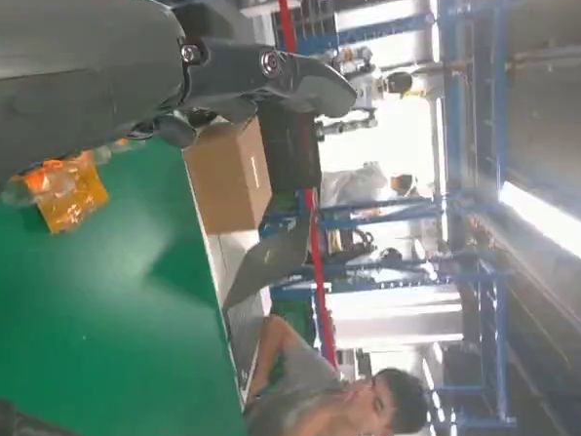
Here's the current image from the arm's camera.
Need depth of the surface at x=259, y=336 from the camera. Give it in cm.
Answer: 120.0 centimetres
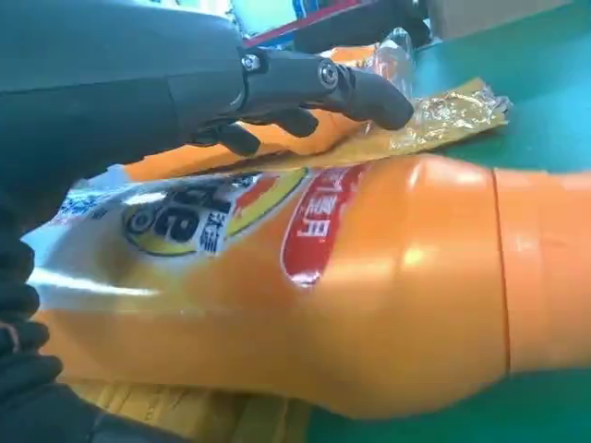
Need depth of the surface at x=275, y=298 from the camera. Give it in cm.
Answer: 9.8 centimetres
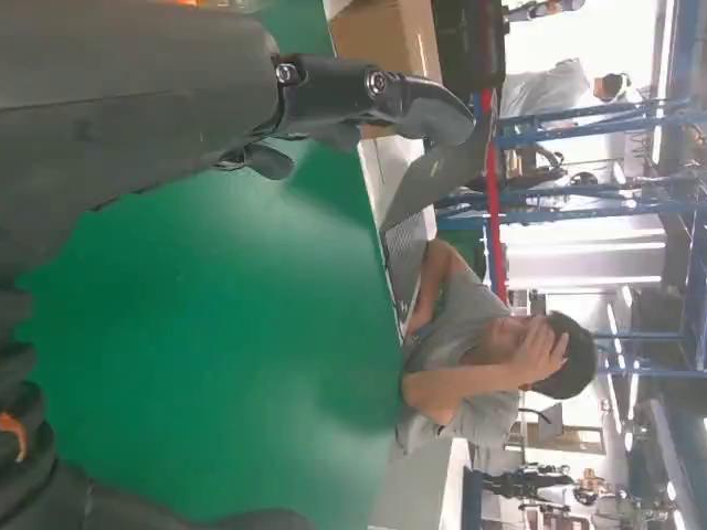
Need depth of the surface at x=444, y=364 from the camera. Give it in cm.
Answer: 97.3 centimetres
